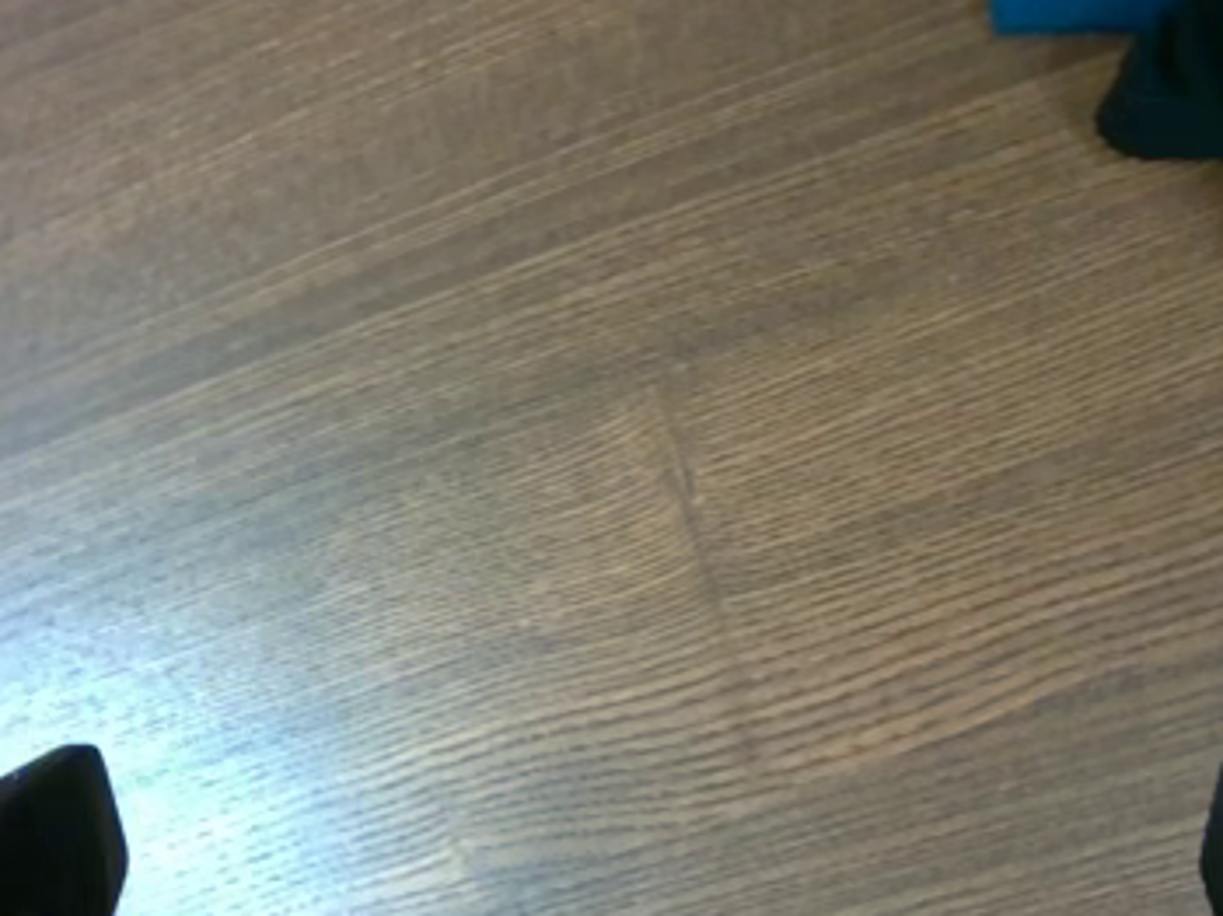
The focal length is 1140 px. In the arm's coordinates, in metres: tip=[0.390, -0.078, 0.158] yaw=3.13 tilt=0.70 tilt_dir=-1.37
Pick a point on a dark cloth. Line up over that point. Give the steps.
Dark cloth: pixel (1193, 110)
Going straight down, the gripper lands at: (823, 734)
Gap right in the image ≈ 0.085 m
Gap up in the image ≈ 0.133 m
Image right, in the arm's axes = (cos(yaw), sin(yaw)) = (cos(3.13), sin(3.13)) = (-1.000, 0.012)
Image up, in the arm's axes = (-sin(yaw), cos(yaw)) = (-0.012, -1.000)
Move = gap right × image right + gap up × image up = 0.085 × (-1.000, 0.012) + 0.133 × (-0.012, -1.000) = (-0.087, -0.132) m
Target = tip + move = (0.390, -0.078) + (-0.087, -0.132) = (0.303, -0.210) m
Distance to move = √((-0.087)² + (-0.132)²) = 0.158 m
Already lined up (within 0.02 m)? 0.158 ≥ 0.02, so no
